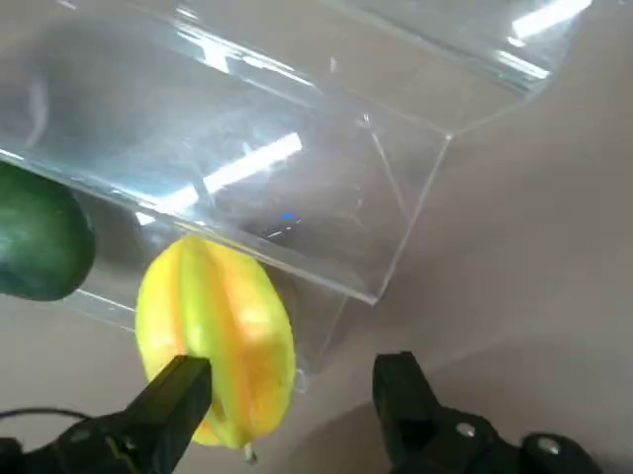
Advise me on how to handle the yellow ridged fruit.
Grip it gently to avoid bruising.
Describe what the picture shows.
A yellow ridged fruit sits between black gripper fingers, beside a dark green fruit and a clear plastic stand on a plain brownish surface.
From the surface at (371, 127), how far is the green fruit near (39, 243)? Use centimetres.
Best guess: 19.0 cm.
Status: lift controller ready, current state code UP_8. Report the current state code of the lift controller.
The current state code is UP_8.
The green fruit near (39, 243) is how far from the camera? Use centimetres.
Somewhere near 17.0 cm.
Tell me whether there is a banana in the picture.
No, there isn't.
